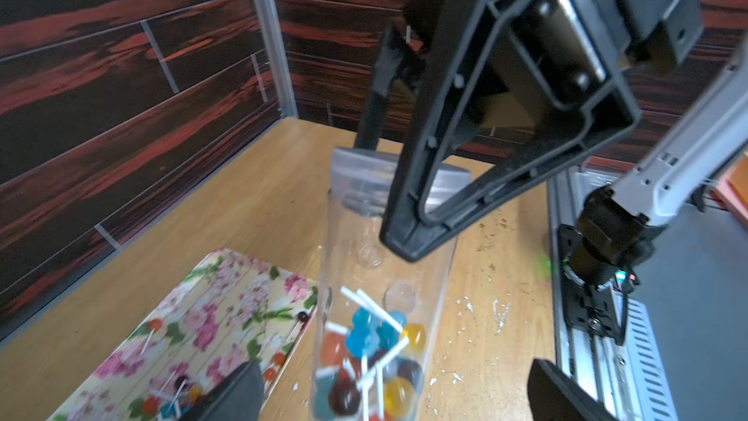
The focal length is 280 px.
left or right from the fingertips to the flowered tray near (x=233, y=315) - left
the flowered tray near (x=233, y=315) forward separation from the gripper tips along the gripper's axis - 23.1 cm
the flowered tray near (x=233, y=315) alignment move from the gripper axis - left: 22.3 cm / down: 20.5 cm
